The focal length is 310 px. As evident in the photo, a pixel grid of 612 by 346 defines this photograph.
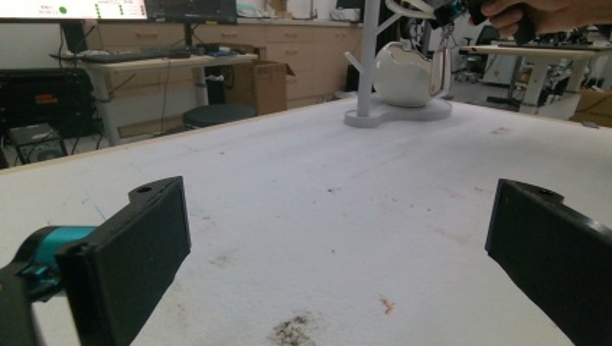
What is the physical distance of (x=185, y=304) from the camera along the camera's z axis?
6.83 inches

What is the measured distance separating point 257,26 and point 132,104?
1.293m

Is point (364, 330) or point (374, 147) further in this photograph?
point (374, 147)

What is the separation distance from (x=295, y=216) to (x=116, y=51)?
2.324 meters

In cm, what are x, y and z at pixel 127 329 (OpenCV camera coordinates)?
(-3.5, 3.1, 6.1)

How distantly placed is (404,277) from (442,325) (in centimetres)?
3.6

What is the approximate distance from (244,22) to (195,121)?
1631 millimetres

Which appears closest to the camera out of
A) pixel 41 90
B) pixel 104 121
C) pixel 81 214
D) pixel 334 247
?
pixel 334 247

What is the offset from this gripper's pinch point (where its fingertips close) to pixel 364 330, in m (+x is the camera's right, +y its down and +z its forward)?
(0.020, 0.074, 0.047)

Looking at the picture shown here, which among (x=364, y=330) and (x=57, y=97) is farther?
(x=57, y=97)

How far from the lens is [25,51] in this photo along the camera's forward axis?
7.163 feet

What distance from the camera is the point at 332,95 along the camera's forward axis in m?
3.426

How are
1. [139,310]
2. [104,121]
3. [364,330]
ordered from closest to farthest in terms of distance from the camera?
[139,310] → [364,330] → [104,121]

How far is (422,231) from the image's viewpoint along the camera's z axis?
0.790ft

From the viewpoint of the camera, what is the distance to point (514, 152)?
0.405 metres

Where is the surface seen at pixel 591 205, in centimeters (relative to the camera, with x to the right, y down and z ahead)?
(26.0, 3.0, 28.4)

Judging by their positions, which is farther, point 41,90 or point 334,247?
point 41,90

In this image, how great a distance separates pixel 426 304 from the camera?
0.177 meters

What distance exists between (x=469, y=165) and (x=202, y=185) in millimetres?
297

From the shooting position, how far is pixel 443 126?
50.3 centimetres

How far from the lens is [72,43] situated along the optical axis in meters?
1.411

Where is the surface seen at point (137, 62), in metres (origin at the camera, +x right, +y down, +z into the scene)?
(-0.717, -0.471, 1.326)

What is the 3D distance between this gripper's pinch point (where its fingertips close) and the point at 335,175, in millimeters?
218

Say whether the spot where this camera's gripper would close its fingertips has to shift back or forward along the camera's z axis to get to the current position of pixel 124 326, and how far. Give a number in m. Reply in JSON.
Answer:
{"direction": "back", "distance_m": 0.054}

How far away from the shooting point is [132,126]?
5.989 ft

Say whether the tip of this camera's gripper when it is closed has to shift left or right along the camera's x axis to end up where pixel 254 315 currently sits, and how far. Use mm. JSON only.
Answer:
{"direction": "left", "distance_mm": 37}

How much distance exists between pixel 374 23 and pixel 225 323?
0.426m
